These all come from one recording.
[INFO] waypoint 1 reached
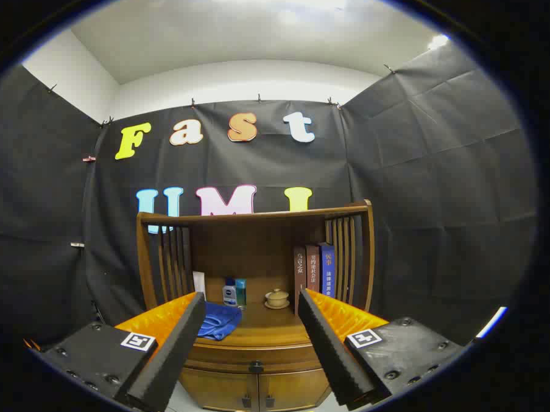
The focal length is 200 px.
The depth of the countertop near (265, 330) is 0.466 metres.
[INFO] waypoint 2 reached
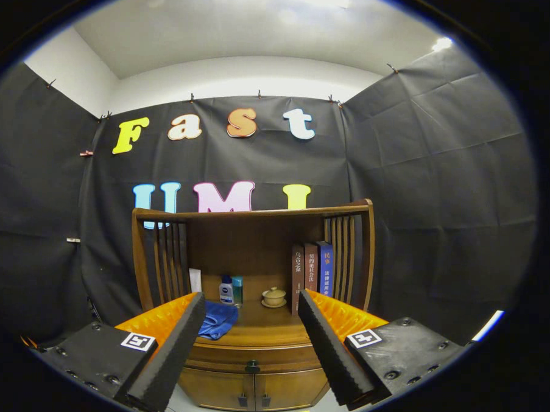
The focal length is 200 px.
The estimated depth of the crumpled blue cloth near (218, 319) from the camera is 0.427 metres.
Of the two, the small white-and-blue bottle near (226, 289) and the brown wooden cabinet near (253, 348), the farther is the small white-and-blue bottle.
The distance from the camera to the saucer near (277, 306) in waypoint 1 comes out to 0.607 metres.
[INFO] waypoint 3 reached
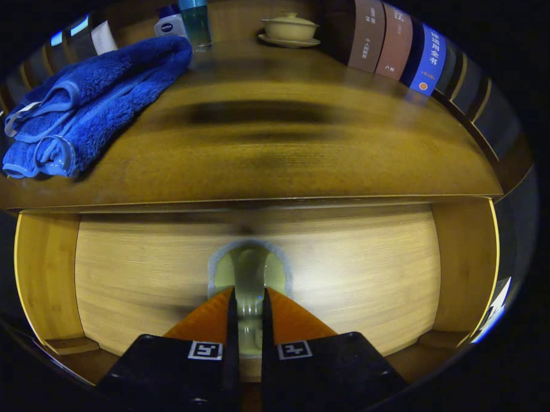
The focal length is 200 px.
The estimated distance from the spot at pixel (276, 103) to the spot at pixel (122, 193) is 0.105 metres.
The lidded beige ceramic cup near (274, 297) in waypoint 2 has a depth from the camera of 0.603 metres.
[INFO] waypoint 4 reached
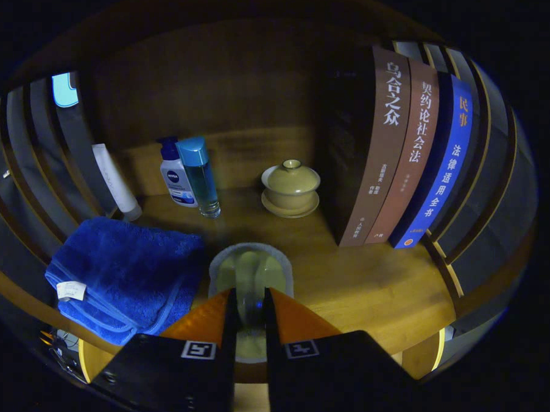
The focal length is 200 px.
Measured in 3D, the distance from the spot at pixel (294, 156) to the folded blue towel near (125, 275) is 0.303 metres.
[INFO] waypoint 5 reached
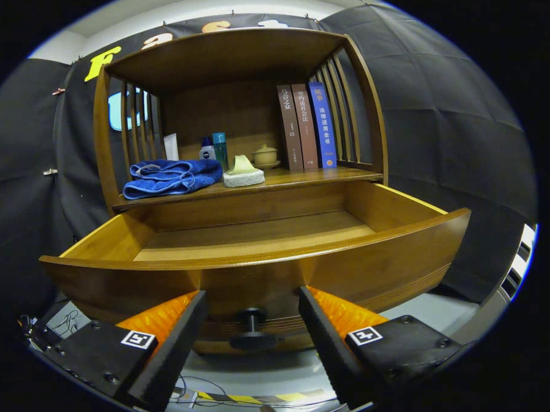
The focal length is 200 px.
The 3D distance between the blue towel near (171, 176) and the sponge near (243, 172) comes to 0.143 metres.
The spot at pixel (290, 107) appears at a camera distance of 0.447 metres.
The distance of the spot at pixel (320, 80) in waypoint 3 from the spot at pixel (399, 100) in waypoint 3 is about 0.075 metres.
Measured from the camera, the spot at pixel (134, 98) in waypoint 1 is 1.268 metres away.
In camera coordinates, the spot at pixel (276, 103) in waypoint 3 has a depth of 0.106 metres.
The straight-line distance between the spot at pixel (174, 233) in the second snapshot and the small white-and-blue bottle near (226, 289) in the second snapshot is 0.295 metres.
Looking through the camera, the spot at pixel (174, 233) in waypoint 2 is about 0.611 metres away.
